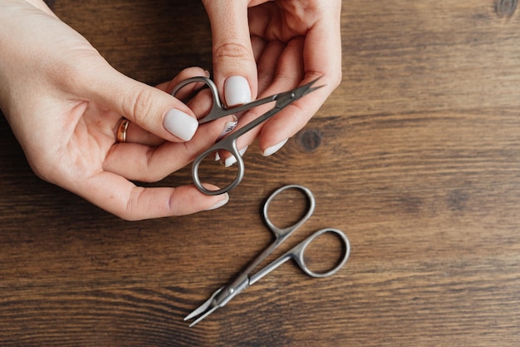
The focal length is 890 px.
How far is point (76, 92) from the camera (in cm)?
41.7
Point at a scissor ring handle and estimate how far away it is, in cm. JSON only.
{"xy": [216, 147], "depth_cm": 43.1}
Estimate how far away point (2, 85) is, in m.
0.43
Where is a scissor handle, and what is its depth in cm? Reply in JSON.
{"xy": [301, 258], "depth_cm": 47.1}
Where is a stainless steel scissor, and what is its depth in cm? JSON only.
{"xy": [274, 265], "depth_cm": 46.9}
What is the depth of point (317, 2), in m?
0.45
